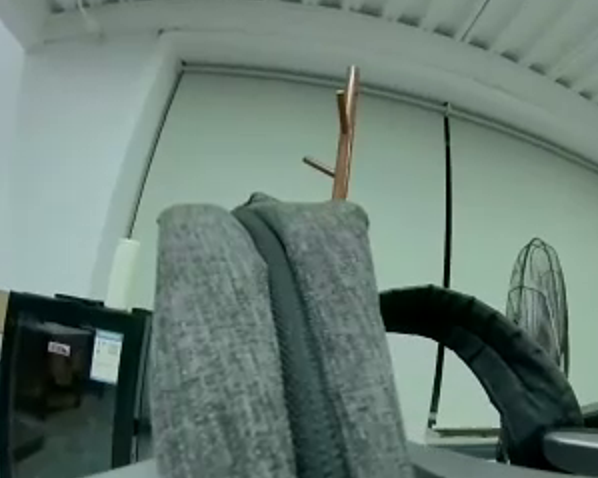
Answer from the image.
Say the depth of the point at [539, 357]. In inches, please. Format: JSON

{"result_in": 6.8}

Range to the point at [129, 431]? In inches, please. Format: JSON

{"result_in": 20.2}

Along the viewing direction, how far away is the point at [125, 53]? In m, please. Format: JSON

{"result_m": 1.631}

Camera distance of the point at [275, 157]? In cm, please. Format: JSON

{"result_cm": 168.7}

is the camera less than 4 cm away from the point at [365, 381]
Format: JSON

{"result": false}

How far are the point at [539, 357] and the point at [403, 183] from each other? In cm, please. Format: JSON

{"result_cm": 162.7}

